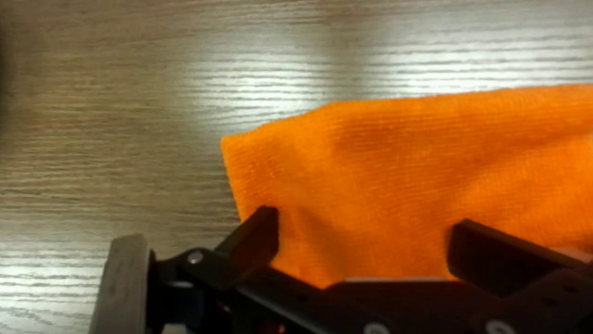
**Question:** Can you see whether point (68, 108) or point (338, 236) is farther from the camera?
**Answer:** Point (68, 108)

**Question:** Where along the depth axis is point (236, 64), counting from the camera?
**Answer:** Roughly 163 mm

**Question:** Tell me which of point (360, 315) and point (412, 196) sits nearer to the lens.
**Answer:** Point (360, 315)

